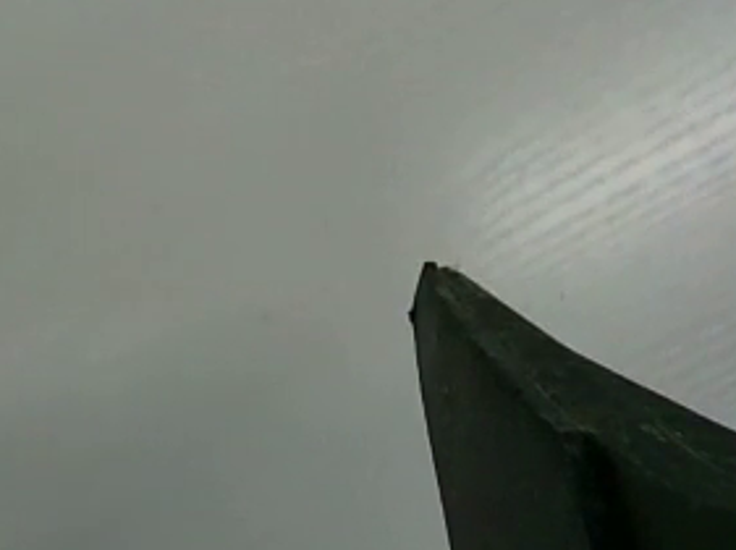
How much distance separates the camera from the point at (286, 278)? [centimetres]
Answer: 31.4 cm
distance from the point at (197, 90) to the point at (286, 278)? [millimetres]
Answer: 66 mm
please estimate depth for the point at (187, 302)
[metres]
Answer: 0.315 m
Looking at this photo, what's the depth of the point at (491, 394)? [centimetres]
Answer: 11.3 cm
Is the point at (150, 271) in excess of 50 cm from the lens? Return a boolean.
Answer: False
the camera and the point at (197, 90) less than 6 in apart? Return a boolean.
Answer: False
